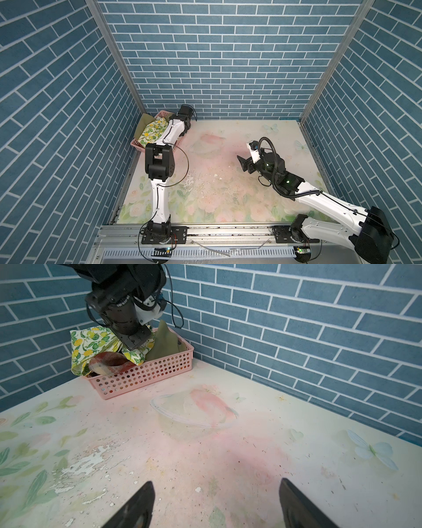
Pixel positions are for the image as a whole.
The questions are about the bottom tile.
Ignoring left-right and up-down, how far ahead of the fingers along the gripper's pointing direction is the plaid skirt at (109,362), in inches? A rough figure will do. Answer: Looks like 13 in.
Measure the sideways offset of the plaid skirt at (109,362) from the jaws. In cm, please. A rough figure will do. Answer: It's 27 cm left.
